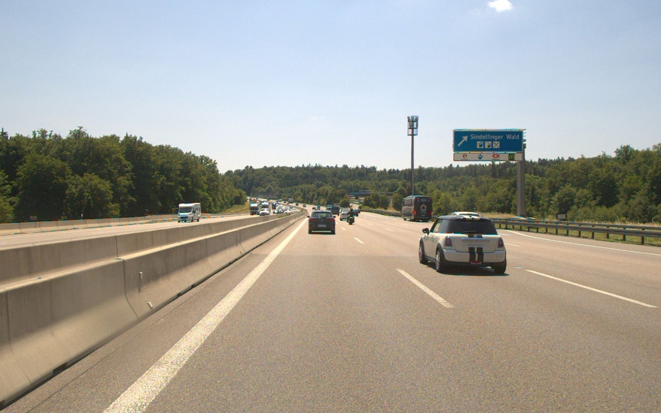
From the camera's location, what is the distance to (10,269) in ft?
28.7

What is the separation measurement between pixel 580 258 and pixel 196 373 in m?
18.1

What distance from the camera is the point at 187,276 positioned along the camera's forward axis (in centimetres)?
1151

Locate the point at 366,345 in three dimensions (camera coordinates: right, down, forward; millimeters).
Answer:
(412, 1529, 6970)

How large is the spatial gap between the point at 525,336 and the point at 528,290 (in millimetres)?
4651

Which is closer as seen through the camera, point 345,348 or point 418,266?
point 345,348

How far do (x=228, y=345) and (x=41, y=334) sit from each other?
2.09 m

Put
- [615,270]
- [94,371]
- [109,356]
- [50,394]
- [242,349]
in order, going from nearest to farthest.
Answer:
[50,394]
[94,371]
[109,356]
[242,349]
[615,270]

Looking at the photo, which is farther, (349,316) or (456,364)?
(349,316)

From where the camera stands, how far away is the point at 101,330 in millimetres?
6727

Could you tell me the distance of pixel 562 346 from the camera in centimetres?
708

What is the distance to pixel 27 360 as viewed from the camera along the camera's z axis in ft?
17.0

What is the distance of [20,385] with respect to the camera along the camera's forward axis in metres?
4.83

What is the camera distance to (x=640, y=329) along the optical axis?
824 centimetres

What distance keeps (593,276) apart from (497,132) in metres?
46.6

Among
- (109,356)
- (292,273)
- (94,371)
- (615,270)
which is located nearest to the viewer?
(94,371)

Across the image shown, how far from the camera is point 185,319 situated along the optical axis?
28.0 feet

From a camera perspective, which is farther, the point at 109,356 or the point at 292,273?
the point at 292,273

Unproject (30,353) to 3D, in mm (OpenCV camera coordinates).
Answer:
(-2602, 1214, 5232)

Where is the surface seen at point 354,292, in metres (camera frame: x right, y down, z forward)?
(0.45, 1.55, 11.43)

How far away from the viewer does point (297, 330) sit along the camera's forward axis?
7.83m

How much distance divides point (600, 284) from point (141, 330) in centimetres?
992

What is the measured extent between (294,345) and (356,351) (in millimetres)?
742
